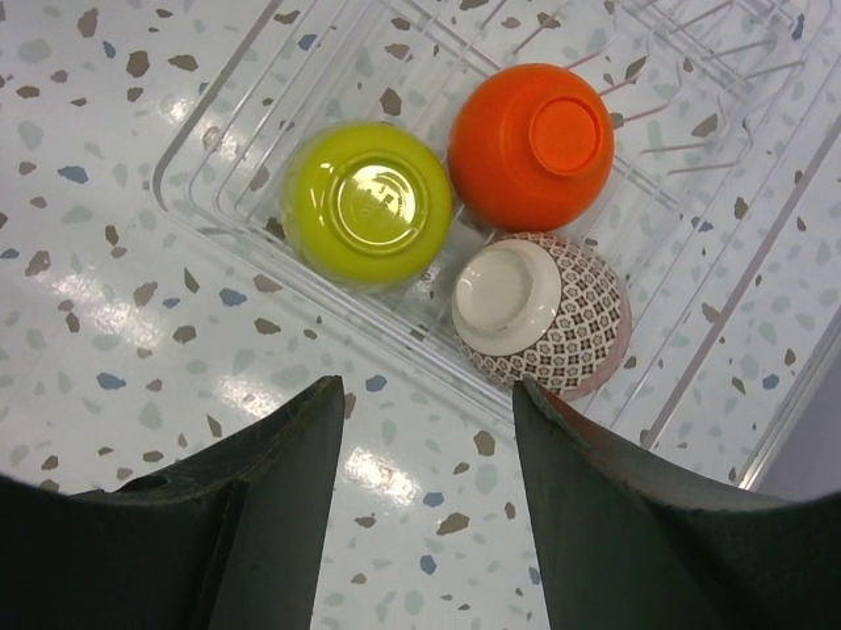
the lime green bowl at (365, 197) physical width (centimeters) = 10.3
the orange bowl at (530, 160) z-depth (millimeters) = 311
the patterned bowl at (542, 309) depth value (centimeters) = 29.6
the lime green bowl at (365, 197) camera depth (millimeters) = 295
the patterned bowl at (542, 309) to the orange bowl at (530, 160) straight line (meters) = 0.091
